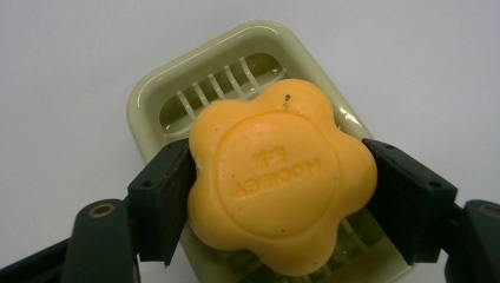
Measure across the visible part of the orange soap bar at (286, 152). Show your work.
True size: about 5.2 cm
Opposite edges: (221, 249), (325, 97)
Apparent size = sqrt((325 - 221)^2 + (249 - 97)^2) = 184 px
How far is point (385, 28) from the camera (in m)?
0.149
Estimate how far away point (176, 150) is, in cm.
8.4
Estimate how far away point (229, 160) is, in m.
0.068
